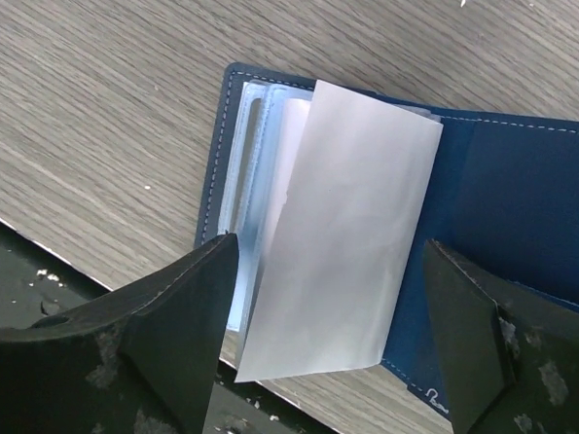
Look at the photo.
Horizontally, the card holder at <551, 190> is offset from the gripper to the right.
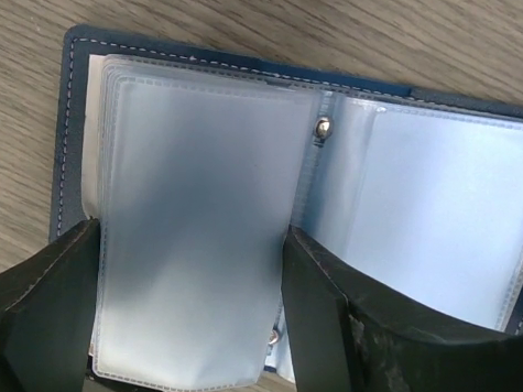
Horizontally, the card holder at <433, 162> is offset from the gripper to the right.
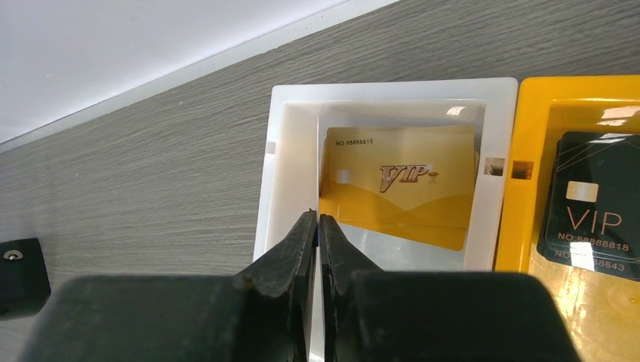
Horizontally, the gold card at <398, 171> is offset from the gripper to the right.
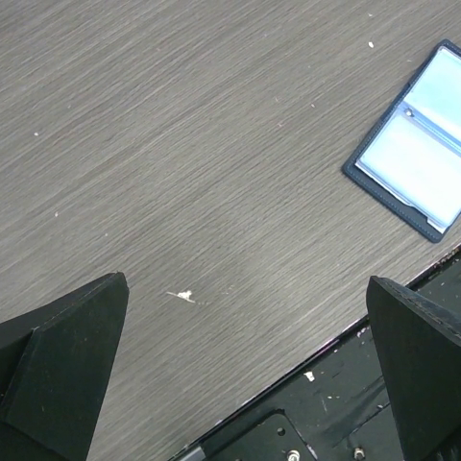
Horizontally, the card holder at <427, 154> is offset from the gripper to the right.
